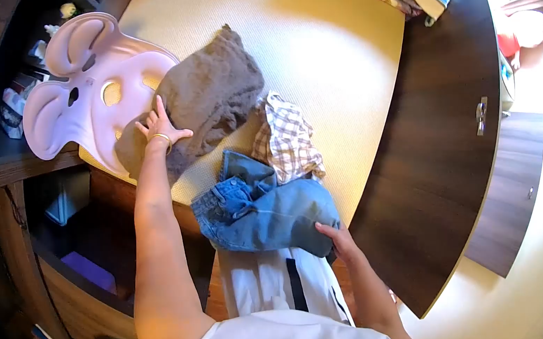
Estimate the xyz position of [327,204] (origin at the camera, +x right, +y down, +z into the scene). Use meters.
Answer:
(0.134, 0.086, 0.505)

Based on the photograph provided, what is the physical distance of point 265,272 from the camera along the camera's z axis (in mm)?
620

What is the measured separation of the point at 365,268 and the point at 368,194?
1.117 ft

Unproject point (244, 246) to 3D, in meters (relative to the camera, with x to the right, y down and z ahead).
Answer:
(-0.074, 0.207, 0.552)

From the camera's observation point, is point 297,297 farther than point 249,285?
No

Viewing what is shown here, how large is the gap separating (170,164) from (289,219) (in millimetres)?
358

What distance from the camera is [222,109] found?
0.57 meters

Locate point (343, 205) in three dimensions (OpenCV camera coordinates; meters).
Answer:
(0.246, 0.126, 0.701)

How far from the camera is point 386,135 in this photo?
679mm

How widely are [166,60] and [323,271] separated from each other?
0.89 meters

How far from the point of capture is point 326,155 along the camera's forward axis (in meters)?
0.66

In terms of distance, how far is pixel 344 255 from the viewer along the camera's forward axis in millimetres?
459

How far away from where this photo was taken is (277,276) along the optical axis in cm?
59.3

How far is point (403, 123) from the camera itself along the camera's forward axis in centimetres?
63.1

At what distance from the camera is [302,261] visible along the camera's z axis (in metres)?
0.71

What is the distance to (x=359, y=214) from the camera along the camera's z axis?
71.2 cm

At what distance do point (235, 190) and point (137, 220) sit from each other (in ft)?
1.03

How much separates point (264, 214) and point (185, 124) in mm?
321

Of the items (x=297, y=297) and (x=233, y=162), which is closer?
(x=297, y=297)

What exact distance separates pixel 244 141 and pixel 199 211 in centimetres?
24.6
